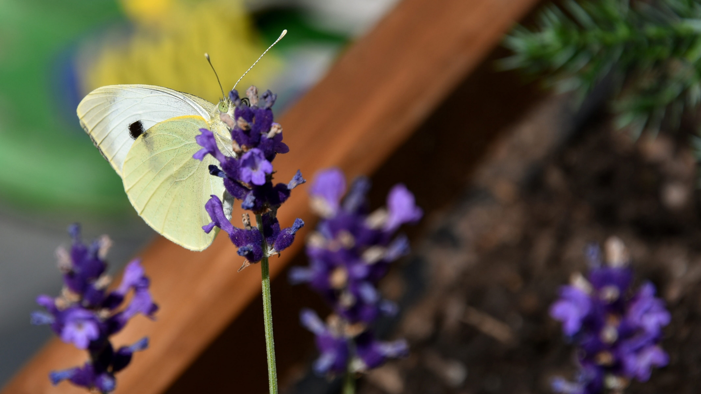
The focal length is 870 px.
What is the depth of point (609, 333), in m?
0.14
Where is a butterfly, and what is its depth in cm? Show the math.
Pixel: (162, 152)
Opposite edges: (122, 85), (211, 242)
Size in pixels = √((211 - 122)² + (242 - 85)²) = 180 px
True size ≈ 3.4 cm
Distance = focal length × true size / size in pixels = 870 × 3.4 / 180 = 16.4 cm
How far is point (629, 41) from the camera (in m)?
0.21
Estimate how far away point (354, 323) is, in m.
0.15
